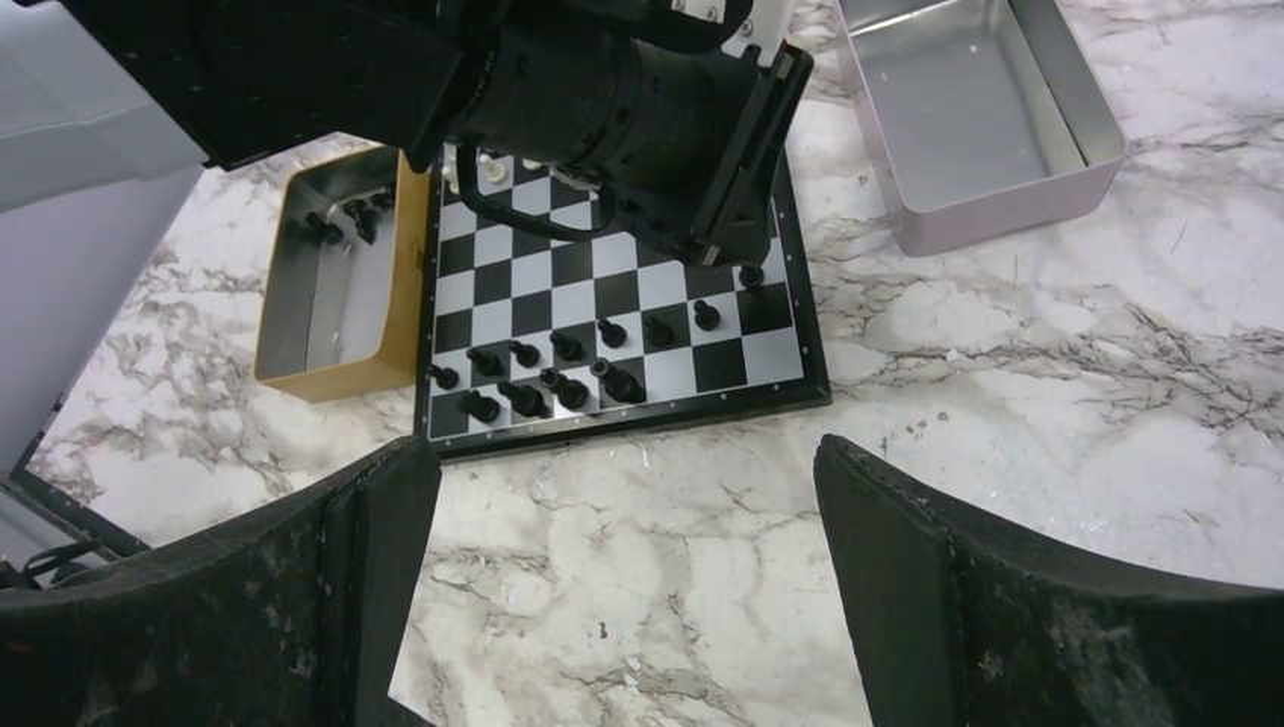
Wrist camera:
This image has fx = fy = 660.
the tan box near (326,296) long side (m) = 0.204
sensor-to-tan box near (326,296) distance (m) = 0.547
